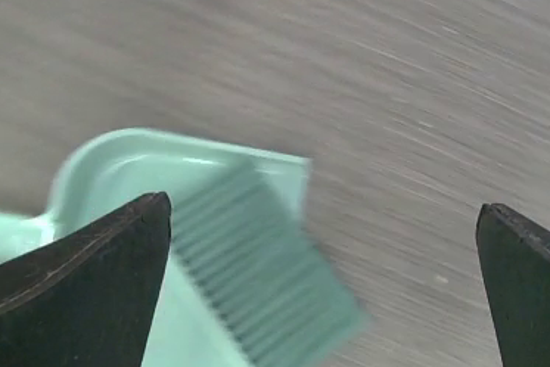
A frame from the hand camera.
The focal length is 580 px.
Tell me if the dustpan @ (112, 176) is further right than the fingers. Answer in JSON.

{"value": false}

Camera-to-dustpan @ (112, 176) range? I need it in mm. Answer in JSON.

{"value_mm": 324}

